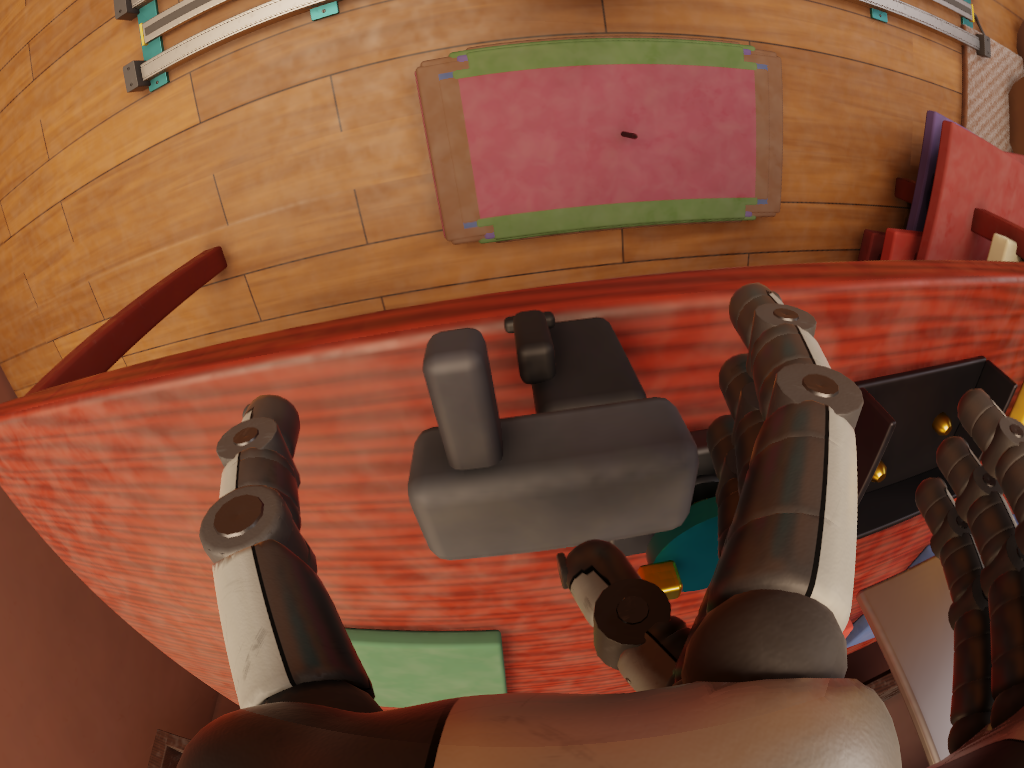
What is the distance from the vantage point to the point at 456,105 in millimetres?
766

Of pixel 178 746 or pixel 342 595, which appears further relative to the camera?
pixel 178 746

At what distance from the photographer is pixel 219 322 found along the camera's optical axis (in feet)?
3.402

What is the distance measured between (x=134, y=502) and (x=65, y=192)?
1.135 metres

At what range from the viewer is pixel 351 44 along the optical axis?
2.349ft

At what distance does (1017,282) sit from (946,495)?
40.5cm

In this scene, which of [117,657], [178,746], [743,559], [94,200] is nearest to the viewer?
[743,559]

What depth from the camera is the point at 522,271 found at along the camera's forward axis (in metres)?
1.022

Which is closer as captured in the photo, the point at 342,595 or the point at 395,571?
the point at 395,571

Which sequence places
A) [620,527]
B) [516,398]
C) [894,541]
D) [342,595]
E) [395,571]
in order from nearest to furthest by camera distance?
1. [620,527]
2. [516,398]
3. [395,571]
4. [342,595]
5. [894,541]

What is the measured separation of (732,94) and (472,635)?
3.476 ft

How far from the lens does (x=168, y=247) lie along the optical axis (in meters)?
0.908

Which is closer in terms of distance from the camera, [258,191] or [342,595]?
[342,595]

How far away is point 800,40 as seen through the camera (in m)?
0.705

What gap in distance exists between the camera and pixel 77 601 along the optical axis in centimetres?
121.2

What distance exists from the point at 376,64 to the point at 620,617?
99.7 centimetres

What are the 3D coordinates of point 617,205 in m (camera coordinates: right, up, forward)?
(0.218, 0.369, 0.892)

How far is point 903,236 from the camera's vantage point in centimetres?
76.4

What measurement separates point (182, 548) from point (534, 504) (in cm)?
45.8

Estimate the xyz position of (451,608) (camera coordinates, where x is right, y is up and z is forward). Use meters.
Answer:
(-0.066, -0.243, 0.458)

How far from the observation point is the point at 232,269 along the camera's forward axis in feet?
3.160

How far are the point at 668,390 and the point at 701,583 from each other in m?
0.159

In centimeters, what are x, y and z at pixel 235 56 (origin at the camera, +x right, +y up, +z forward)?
(-59.2, 70.1, 68.8)
